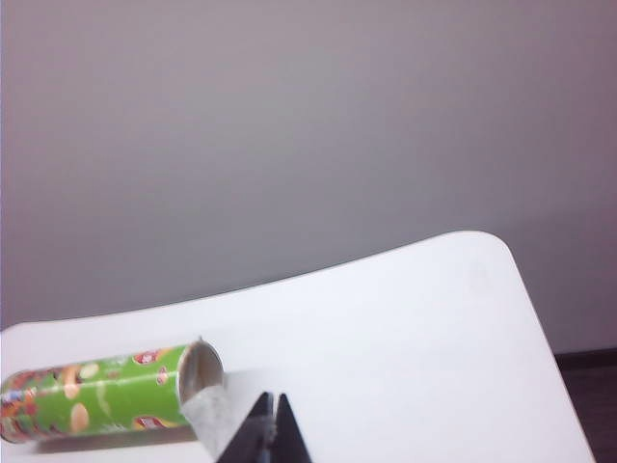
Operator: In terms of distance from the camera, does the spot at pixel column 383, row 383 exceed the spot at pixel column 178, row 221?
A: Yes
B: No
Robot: B
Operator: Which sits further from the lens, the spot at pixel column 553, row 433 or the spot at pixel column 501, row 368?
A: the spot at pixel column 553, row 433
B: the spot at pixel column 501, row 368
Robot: B
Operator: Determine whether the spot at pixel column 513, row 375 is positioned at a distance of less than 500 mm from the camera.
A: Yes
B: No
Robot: A
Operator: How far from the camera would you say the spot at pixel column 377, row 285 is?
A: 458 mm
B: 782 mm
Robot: A
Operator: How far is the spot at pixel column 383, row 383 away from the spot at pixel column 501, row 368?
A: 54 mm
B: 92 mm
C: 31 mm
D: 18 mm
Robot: B
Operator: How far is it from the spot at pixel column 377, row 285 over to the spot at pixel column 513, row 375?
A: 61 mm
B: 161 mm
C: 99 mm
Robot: B
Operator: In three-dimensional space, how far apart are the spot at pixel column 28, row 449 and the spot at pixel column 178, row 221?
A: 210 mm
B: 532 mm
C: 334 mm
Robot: B
